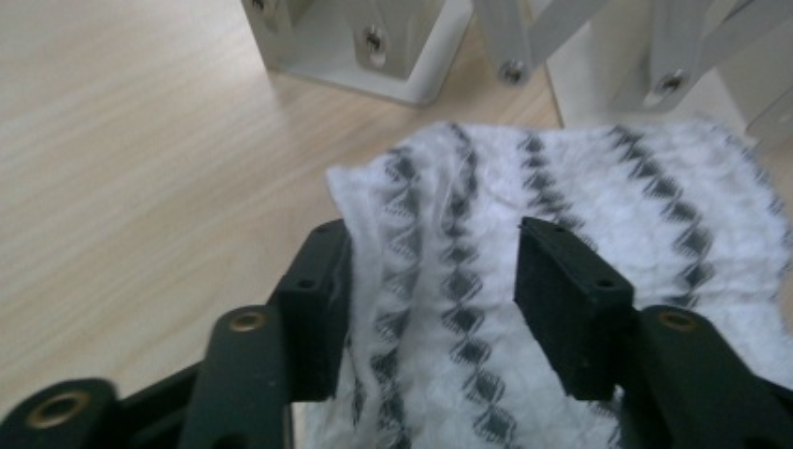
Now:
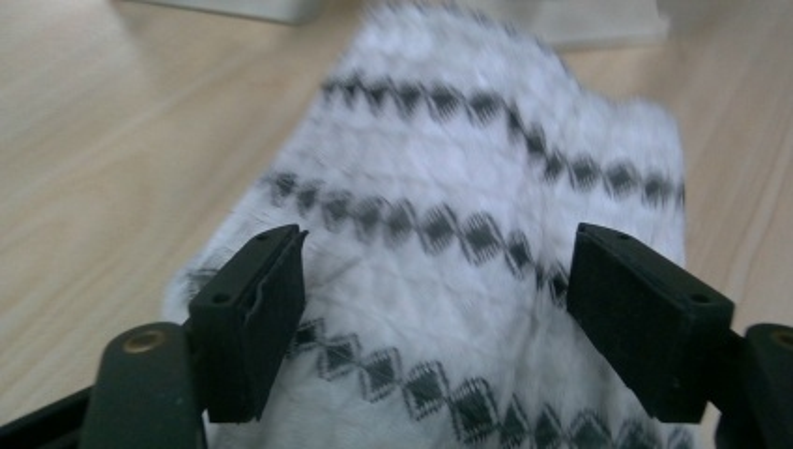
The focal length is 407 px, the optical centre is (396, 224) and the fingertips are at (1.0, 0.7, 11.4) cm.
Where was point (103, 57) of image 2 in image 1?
[262, 119]
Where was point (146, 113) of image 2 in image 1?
[290, 174]
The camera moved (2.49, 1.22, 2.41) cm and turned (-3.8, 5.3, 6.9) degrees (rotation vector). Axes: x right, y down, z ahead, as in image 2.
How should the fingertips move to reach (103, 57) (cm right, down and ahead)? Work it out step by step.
Match in image 1: (262, 119)
Lens distortion: small
With the camera's turn undone = (262, 119) rotated by (3.8, -5.3, -6.9) degrees = (202, 105)
Disparity in x = 202 - 103 = 99 px
Pixels from centre = 202 - 396 = -194 px
Depth = (focal length × move right - pixels from centre × move ahead) / disparity = (407 × 2.49 - (-194) × 2.41) / 99 = (1013.43 - (-467.54)) / 99 = 1480.97 / 99 = 15.0 cm
Right of the camera ≈ -11.0 cm
Down from the camera ≈ -6.2 cm
From the fingertips = (right, down, depth) - fingertips = (-11.0, -6.2, 15.0) - (1.0, 0.7, 11.4) = (-12.0, -6.9, 3.6) cm
Between the fingers? no
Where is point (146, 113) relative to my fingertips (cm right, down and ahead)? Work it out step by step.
Match in image 1: (290, 174)
Lens distortion: small
With the camera's turn undone = (290, 174) rotated by (3.8, -5.3, -6.9) degrees = (240, 160)
Disparity in x = 240 - 146 = 94 px
Pixels from centre = 240 - 396 = -156 px
Depth = (focal length × move right - pixels from centre × move ahead) / disparity = (407 × 2.49 - (-156) × 2.41) / 94 = (1013.43 - (-375.96)) / 94 = 1389.39 / 94 = 14.8 cm
Right of the camera = (x - centre x) × depth / focal length = (146 - 396) × 14.8 / 407 = -9.1 cm
Down from the camera = (y - centre y) × depth / focal length = (113 - 224) × 14.8 / 407 = -4.0 cm
From the fingertips = (right, down, depth) - fingertips = (-9.1, -4.0, 14.8) - (1.0, 0.7, 11.4) = (-10.1, -4.7, 3.4) cm
Between the fingers? no
